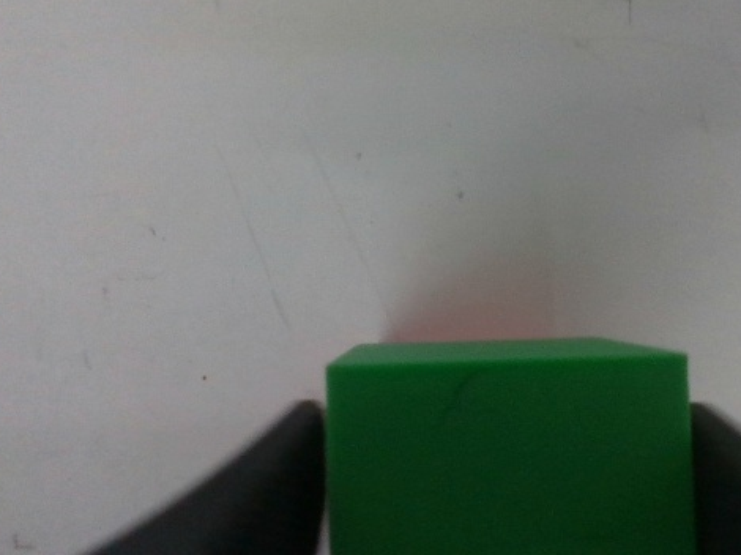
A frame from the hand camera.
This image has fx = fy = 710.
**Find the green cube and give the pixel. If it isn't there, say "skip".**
(506, 446)

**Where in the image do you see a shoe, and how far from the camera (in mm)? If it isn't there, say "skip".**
skip

